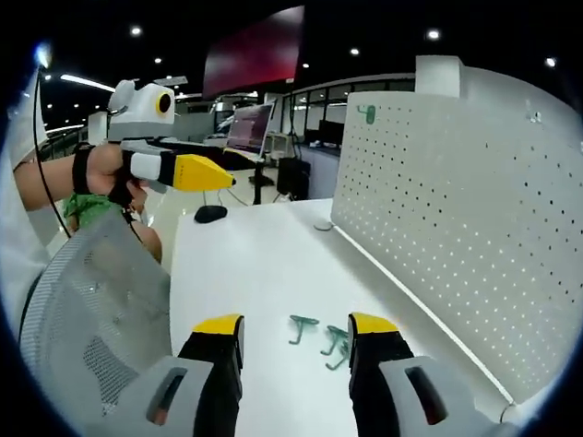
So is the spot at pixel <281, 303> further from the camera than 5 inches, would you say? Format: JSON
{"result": true}
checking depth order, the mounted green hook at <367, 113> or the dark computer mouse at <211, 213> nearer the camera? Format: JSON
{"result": "mounted green hook"}
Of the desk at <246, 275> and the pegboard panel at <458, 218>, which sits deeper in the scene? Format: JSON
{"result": "desk"}
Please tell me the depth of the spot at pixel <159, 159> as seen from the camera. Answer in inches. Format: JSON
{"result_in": 4.9}
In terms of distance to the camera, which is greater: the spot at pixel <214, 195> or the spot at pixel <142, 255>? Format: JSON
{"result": "spot at pixel <214, 195>"}
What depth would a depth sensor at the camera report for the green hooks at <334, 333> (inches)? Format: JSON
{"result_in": 9.7}
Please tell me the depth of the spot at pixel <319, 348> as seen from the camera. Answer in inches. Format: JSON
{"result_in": 8.8}
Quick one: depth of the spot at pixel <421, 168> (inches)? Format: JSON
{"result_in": 10.8}
